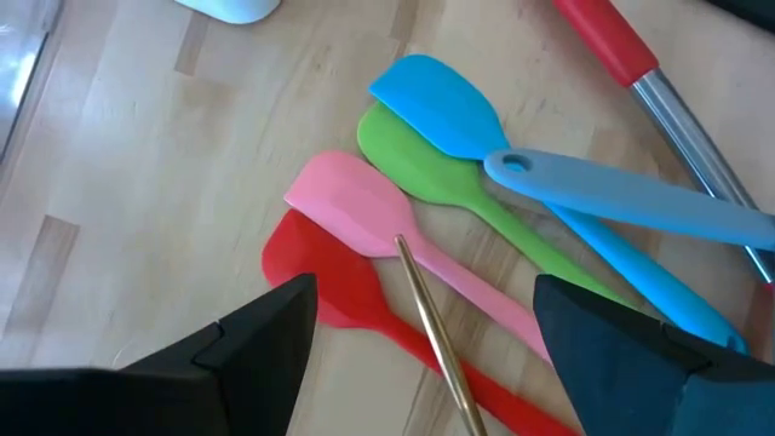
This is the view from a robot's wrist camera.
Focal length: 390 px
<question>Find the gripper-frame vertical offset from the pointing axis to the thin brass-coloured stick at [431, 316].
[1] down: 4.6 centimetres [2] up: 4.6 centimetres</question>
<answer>1</answer>
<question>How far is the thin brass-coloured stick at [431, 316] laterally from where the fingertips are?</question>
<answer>Right: 0.8 centimetres.</answer>
